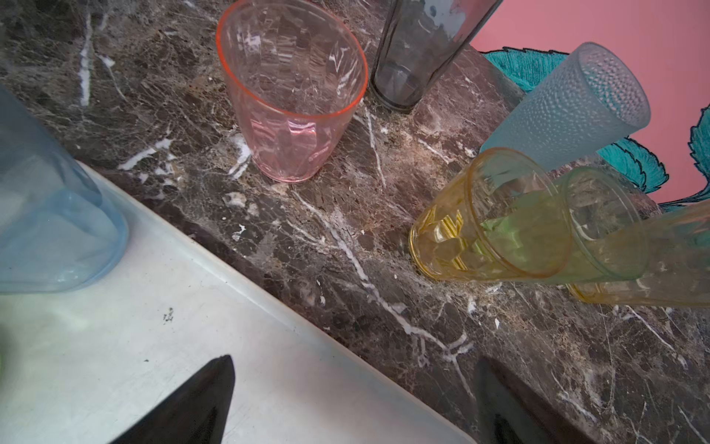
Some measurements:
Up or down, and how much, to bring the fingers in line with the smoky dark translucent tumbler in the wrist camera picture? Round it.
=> Up: 13 cm.
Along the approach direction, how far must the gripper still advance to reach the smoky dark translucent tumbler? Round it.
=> 19 cm.
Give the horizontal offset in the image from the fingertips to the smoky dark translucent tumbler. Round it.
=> Right: 7 cm.
